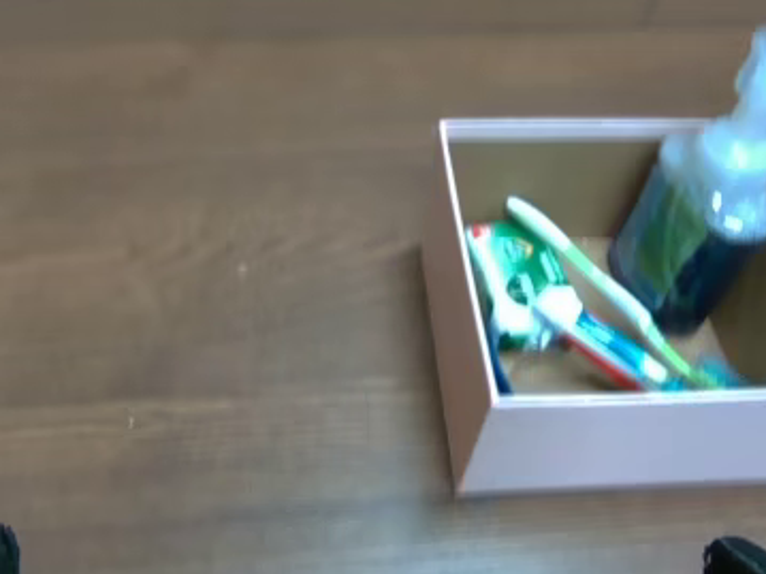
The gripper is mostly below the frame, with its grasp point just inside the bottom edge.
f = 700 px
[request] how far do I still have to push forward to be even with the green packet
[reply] 329 millimeters
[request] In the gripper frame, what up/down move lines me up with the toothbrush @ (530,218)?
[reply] down: 67 millimeters
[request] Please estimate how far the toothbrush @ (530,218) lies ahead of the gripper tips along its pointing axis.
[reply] 355 millimeters
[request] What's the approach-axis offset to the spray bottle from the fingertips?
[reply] 289 millimeters
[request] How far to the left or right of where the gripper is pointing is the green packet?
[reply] right: 94 millimeters
